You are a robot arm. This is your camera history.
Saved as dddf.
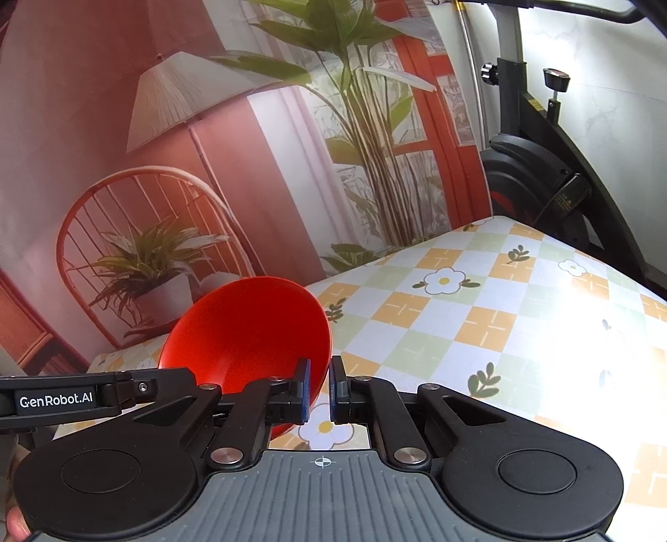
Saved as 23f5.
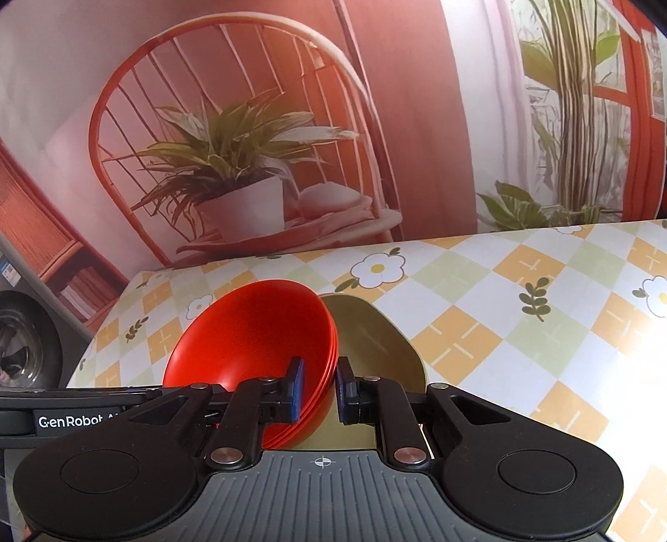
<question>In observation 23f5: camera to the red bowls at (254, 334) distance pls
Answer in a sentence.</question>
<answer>The camera is separated from the red bowls at (254, 334) by 19.3 centimeters.</answer>
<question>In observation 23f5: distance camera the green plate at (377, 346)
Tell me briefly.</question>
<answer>The depth of the green plate at (377, 346) is 20.9 centimeters.</answer>
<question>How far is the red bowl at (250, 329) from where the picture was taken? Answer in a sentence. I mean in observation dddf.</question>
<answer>In camera coordinates, the red bowl at (250, 329) has a depth of 19.9 centimeters.</answer>
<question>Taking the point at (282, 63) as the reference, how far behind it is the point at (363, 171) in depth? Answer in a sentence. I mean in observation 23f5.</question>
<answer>The depth gap between the point at (282, 63) and the farther point at (363, 171) is 11.3 centimeters.</answer>
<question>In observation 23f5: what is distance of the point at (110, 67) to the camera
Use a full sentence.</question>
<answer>The camera's distance to the point at (110, 67) comes out to 24.6 centimeters.</answer>
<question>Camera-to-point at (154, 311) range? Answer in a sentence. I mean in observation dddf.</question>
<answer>The distance from the camera to the point at (154, 311) is 61.9 centimeters.</answer>
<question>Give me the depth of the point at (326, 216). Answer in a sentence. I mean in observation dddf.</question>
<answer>The point at (326, 216) appears at a camera distance of 58.0 centimeters.</answer>
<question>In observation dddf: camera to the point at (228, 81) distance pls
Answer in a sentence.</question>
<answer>Looking through the camera, the point at (228, 81) is about 41.3 centimeters away.</answer>
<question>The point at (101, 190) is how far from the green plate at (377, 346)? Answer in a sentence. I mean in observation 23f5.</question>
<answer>The point at (101, 190) lies at a distance from the green plate at (377, 346) of about 47.4 centimeters.</answer>
